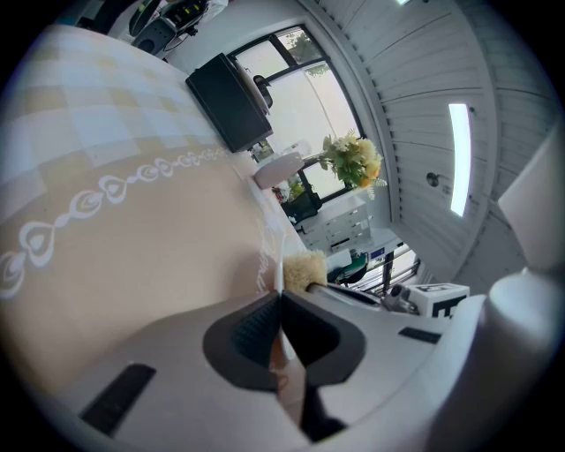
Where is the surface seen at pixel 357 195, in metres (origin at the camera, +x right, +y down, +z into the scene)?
(1.547, -0.608, 2.450)

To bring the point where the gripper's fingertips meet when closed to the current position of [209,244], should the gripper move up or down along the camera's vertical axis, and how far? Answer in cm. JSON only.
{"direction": "up", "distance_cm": 3.7}

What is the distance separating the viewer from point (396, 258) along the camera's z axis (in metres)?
3.12

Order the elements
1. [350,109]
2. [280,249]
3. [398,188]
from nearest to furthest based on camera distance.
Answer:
[280,249] < [350,109] < [398,188]

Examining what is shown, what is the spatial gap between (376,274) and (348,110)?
4247 mm

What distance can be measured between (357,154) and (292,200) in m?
2.04

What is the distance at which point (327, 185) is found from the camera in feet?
8.70

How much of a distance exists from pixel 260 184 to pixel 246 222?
0.541 ft

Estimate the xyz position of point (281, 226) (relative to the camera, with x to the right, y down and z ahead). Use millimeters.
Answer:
(1, 3, 354)

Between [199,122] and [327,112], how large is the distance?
2.78m

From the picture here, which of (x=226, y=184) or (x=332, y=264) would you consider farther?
(x=332, y=264)

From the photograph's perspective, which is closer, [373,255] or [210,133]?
[210,133]

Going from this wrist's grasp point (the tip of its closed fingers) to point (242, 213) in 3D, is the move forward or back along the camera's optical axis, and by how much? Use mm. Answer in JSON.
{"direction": "forward", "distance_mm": 78}

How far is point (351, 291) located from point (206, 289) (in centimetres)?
17.8

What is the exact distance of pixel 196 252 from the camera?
0.297 feet

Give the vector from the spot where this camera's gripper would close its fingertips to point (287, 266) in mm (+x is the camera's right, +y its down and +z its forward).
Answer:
(0, -4, 48)

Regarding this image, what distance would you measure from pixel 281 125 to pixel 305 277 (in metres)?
2.65

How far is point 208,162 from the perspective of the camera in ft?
0.51

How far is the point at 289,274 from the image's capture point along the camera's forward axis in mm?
155

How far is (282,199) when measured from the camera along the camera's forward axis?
2.38m

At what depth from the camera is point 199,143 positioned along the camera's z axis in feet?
0.49

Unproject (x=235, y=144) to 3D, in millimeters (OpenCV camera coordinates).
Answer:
(-93, -167, 240)

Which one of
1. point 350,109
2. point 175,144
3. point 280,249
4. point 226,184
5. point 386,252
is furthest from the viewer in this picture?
point 386,252

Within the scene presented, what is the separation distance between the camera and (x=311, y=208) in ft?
7.79

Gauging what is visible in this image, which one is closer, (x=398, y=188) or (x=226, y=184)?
(x=226, y=184)

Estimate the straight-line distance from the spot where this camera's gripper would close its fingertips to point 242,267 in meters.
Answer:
0.06

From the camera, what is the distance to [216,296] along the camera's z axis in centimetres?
8.9
